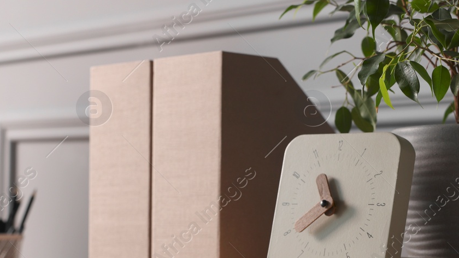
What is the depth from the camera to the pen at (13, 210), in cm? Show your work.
Edge pixels: (16, 188), (10, 232)
Actual size parallel to the image plane ~ 7.8 cm
Size in pixels = sqrt((16 - 10)**2 + (232 - 188)**2) = 44 px
Focal length ~ 760 px
Distance = focal length * actual size / size in pixels = 760 * 7.8 / 44 = 134.7 cm
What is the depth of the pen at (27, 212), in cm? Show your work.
Edge pixels: (35, 190), (19, 233)
Actual size parallel to the image plane ~ 8.0 cm
Size in pixels = sqrt((35 - 19)**2 + (233 - 190)**2) = 46 px
Distance = focal length * actual size / size in pixels = 760 * 8.0 / 46 = 132.2 cm
